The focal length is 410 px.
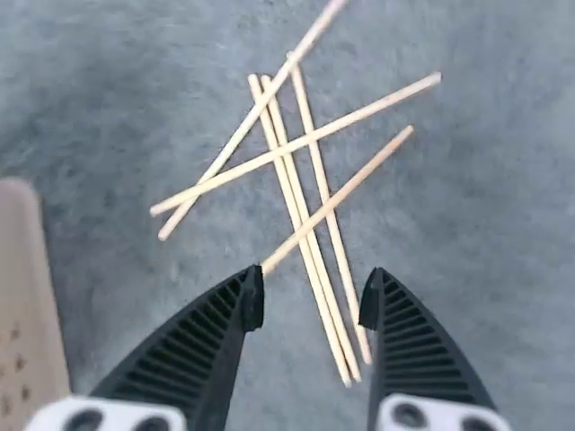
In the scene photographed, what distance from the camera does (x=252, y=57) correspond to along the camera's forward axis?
0.860ft

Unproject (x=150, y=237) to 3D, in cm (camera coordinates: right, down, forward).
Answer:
(-8.3, 1.6, 25.7)

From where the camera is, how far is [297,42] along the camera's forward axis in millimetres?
262

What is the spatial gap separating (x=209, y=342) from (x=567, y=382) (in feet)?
0.826

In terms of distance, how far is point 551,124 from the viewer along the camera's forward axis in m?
0.255

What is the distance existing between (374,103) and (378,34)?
4.5 cm

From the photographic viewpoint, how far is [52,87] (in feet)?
0.874

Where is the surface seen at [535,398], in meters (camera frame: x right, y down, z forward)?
(0.152, 0.113, 0.246)

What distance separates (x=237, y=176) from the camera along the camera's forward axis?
257 mm

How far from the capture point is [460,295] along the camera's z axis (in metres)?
0.250

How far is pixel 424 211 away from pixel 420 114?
61 mm

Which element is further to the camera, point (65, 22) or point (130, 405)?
point (65, 22)

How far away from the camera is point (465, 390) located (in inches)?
3.26

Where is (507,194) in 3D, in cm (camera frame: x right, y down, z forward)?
(13.8, -1.1, 25.3)

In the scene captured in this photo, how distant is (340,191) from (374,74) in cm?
7.8

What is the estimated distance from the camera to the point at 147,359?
0.292ft

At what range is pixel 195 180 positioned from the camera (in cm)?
25.8

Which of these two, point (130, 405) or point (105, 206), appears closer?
point (130, 405)

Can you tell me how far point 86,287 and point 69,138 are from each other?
9.6 centimetres

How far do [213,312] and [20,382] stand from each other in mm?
161

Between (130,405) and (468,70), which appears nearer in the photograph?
(130,405)
